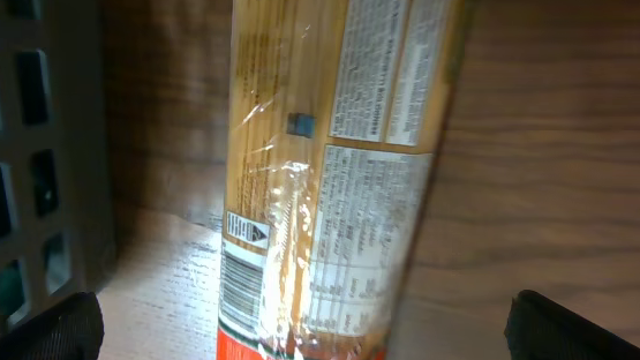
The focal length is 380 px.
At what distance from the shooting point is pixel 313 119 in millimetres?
136

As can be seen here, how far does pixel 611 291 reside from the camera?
16.8cm

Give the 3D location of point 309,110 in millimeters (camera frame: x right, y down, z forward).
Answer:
(-4, -25, 135)

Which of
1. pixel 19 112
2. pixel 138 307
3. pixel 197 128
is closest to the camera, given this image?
pixel 19 112

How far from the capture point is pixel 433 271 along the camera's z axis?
0.181m

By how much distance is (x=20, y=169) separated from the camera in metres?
0.133

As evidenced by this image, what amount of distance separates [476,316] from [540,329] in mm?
111

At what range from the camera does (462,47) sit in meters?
0.150

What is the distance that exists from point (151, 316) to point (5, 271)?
104 mm

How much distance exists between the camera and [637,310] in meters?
0.169

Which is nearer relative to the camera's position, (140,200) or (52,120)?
(52,120)

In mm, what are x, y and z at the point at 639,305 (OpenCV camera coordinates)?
(144, 56, 168)

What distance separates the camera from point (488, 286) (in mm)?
178

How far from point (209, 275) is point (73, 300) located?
0.123m

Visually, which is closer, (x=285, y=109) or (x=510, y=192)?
(x=285, y=109)

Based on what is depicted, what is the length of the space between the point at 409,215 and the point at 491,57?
0.231 ft

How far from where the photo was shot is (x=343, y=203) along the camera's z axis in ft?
0.468

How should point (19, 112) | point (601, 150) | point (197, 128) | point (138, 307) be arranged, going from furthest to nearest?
point (138, 307) → point (197, 128) → point (601, 150) → point (19, 112)

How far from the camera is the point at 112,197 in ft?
0.656

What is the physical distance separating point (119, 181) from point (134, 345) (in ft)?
0.363

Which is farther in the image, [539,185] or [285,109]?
[539,185]

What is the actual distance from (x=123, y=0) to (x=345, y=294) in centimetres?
16.3

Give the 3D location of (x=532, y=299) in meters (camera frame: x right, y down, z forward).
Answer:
(0.049, 0.028, 0.086)
